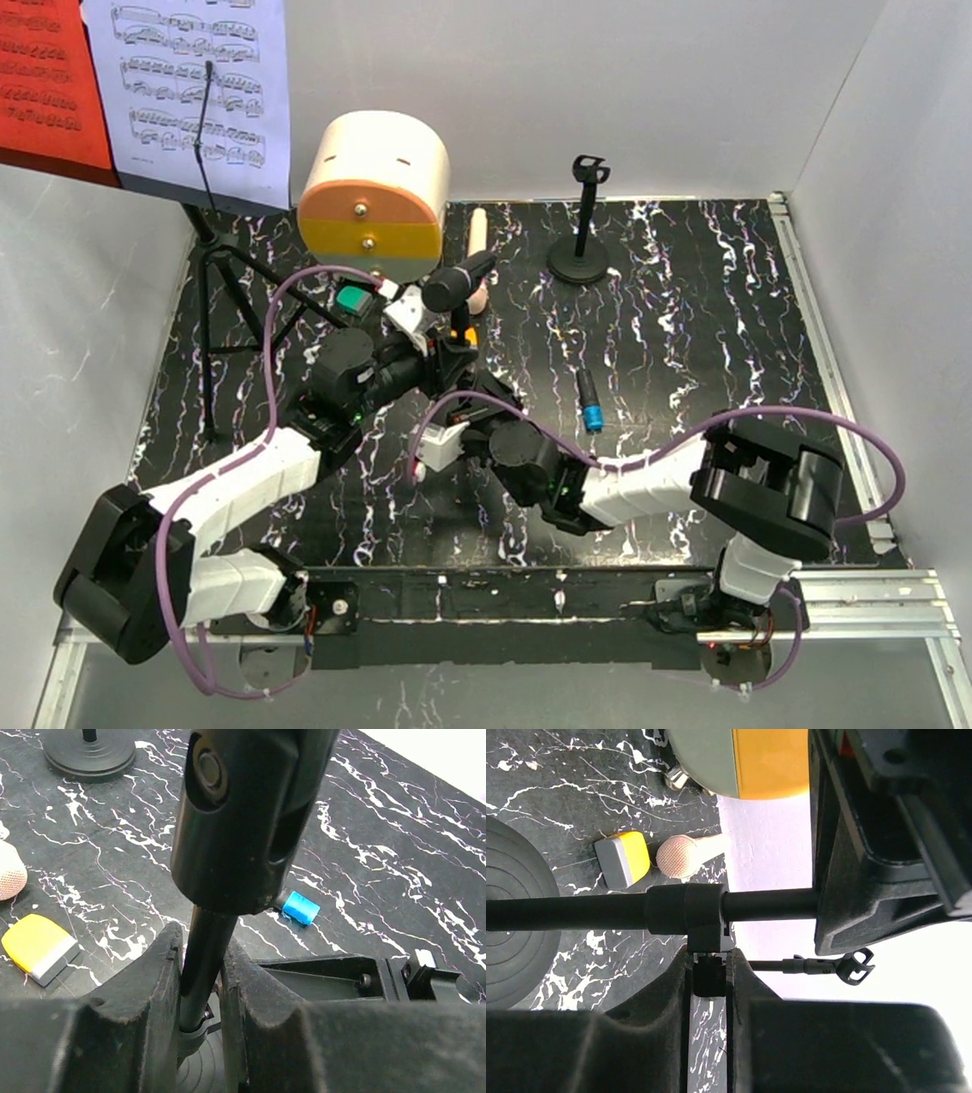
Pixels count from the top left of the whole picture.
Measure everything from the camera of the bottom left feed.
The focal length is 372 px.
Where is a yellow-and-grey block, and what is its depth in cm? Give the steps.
Location: (40, 947)
Edge pixels: (16, 923), (62, 967)
Size in pixels = √((62 − 16)² + (967 − 923)²) = 64 px
True size ≈ 5.4 cm
Depth = focal length × true size ÷ size in pixels = 372 × 5.4 ÷ 64 = 31.4 cm
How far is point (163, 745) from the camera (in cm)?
50.0
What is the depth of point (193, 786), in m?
0.075
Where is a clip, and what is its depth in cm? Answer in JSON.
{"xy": [252, 794], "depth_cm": 7.0}
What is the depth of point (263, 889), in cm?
8.4
